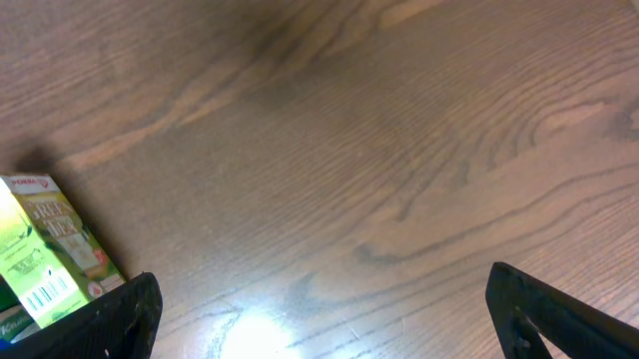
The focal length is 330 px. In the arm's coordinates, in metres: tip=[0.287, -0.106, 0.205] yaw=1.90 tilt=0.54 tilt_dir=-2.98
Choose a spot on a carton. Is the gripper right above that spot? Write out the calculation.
Carton: at (45, 250)
Where the gripper would land: (295, 237)
Gap right in the image ≈ -0.184 m
Gap up in the image ≈ -0.005 m
Image right, in the arm's axes = (cos(yaw), sin(yaw)) = (cos(1.90), sin(1.90)) = (-0.323, 0.946)
Image up, in the arm's axes = (-sin(yaw), cos(yaw)) = (-0.946, -0.323)
Move = gap right × image right + gap up × image up = -0.184 × (-0.323, 0.946) + (-0.005) × (-0.946, -0.323) = (0.064, -0.172) m
Goal = tip + move = (0.287, -0.106) + (0.064, -0.172) = (0.351, -0.278) m
Length of the move = √(0.064² + (-0.172)²) = 0.184 m
Lined up (within 0.02 m)? 0.184 ≥ 0.02, so no
